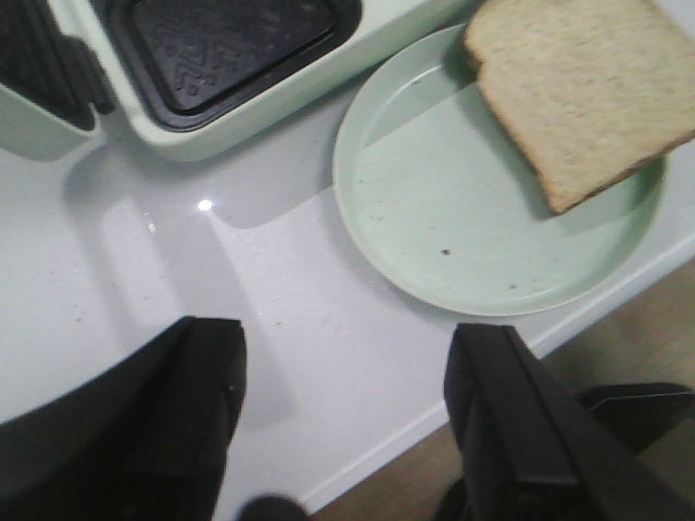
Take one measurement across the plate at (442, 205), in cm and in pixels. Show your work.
True size ≈ 17.9 cm
Opposite edges: (351, 105), (609, 274)
Size in pixels = √((609 - 351)² + (274 - 105)²) = 308 px
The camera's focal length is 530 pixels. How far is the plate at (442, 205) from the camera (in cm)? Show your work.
Distance = focal length · true size / size in pixels = 530 · 17.9 / 308 = 30.8 cm
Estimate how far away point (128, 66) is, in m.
0.321
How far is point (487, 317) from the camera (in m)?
0.306
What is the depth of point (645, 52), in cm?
30.0
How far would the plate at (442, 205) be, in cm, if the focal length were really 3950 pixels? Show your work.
Distance = focal length · true size / size in pixels = 3950 · 17.9 / 308 = 229.6 cm
